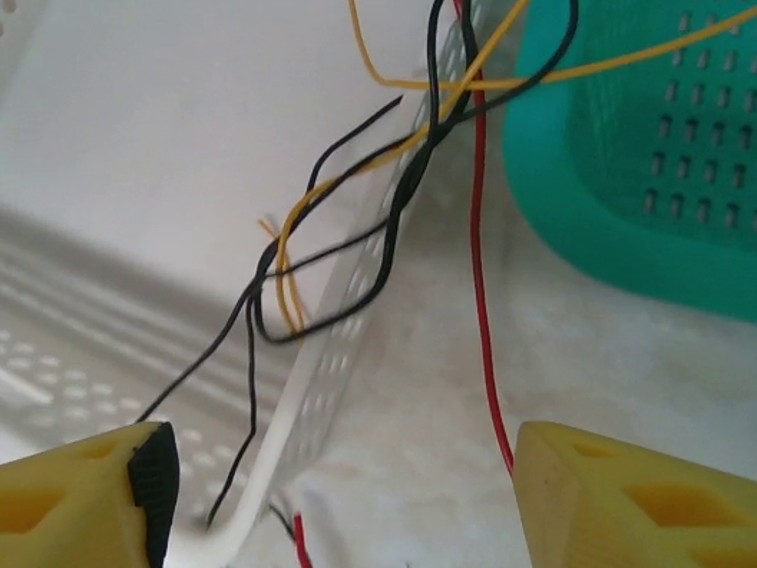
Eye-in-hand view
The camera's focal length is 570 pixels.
Question: Which gripper-frame move puts the fingers right at the teal basket at pixel x=654, y=169 (cm)? Round it. Write numbers in words.
Answer: Twelve centimetres right, zero centimetres up, thirteen centimetres forward.

Question: Which way should the end effector shift to line up with the outer white basket at pixel x=33, y=337, left or right?
Answer: Left.

Question: What distance along the pointing axis separates the jaws from the outer white basket at pixel x=33, y=337 (cm)? Round it. Write numbers in words.
Answer: Fourteen centimetres.

